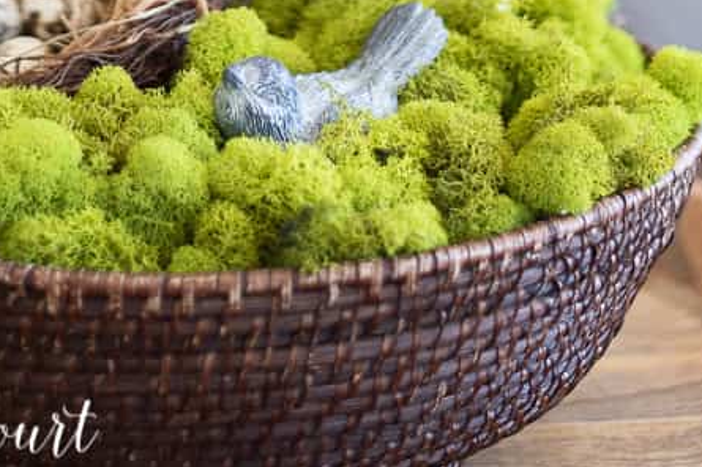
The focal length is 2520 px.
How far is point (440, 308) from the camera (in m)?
0.718
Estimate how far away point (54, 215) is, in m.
0.730
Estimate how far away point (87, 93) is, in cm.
78.0
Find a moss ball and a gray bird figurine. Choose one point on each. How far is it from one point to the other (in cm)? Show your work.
Moss ball: at (76, 243), depth ~ 72.2 cm
Gray bird figurine: at (328, 92), depth ~ 79.0 cm
Gap in the image plane ~ 8.6 cm
Depth gap = 79.0 - 72.2 = 6.8 cm
Distance = sqrt(gap in the image plane**2 + depth gap**2) = sqrt(8.6**2 + 6.8**2) = 11.0 cm
